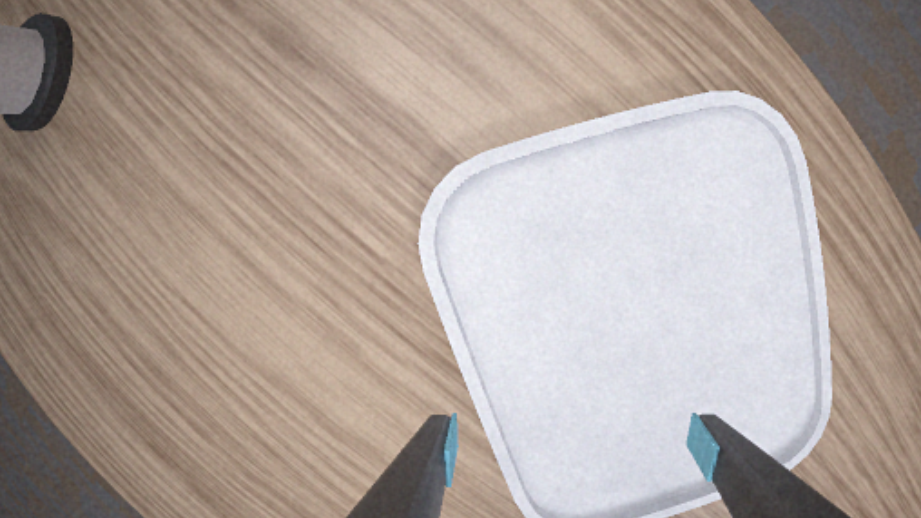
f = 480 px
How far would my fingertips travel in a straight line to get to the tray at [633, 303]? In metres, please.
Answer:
Approx. 0.127 m.
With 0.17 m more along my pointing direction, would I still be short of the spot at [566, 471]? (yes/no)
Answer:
No.
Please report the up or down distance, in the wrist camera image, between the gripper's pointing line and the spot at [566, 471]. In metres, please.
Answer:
0.102 m down.
